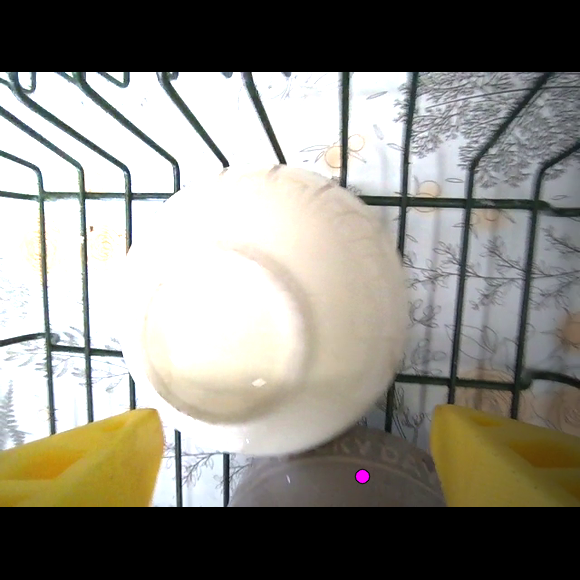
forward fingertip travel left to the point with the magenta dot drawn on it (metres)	0.018
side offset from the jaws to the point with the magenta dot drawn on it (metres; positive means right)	+0.025
